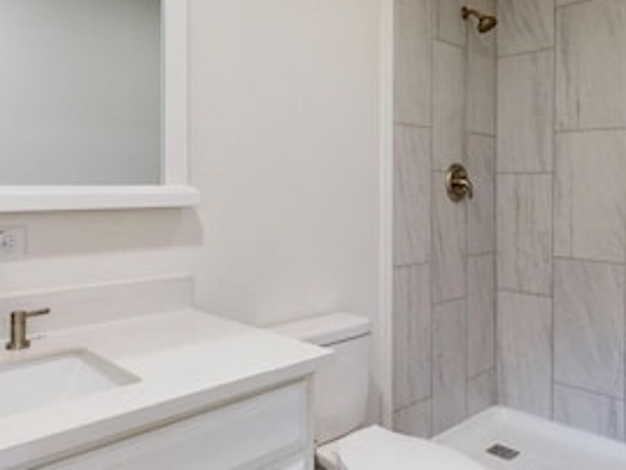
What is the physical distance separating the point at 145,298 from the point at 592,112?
207cm

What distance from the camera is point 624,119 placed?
8.19 feet

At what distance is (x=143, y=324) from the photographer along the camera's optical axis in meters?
1.38

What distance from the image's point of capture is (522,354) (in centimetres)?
286

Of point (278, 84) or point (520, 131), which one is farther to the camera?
point (520, 131)

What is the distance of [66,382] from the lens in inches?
46.9

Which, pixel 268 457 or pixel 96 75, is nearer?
pixel 268 457

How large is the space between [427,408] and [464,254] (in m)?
0.66

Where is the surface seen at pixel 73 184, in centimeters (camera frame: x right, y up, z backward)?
(-56, 12, -130)

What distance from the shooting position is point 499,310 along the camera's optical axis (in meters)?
2.91

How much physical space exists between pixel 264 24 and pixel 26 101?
74 centimetres

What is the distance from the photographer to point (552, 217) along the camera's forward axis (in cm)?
272

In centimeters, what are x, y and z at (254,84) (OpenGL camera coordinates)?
(-18, 45, -168)

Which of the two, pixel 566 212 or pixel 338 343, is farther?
pixel 566 212

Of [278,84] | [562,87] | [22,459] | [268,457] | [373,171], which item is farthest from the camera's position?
[562,87]

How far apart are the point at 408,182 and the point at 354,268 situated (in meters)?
0.43

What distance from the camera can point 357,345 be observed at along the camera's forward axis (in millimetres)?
1897

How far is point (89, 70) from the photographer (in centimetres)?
136

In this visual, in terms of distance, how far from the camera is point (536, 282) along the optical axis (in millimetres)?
2791

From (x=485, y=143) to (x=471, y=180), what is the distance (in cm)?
22

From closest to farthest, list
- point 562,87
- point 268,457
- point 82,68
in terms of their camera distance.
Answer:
1. point 268,457
2. point 82,68
3. point 562,87

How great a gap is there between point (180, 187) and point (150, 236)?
0.15 metres

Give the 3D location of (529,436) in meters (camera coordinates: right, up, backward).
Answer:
(0.93, -0.87, -2.78)
